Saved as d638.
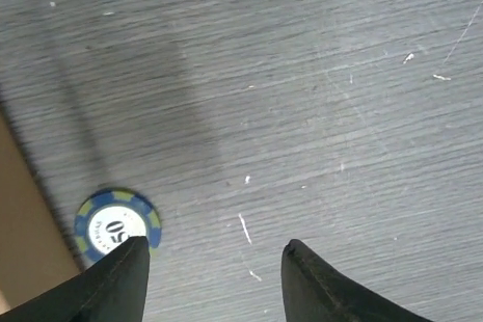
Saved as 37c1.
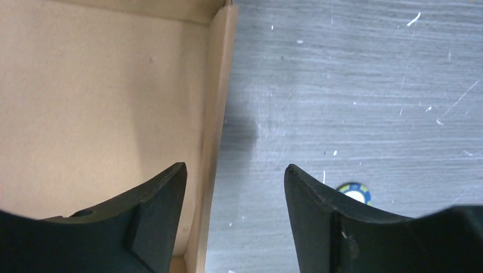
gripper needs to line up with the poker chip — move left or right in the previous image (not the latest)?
Left.
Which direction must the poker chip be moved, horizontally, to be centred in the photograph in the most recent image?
Left.
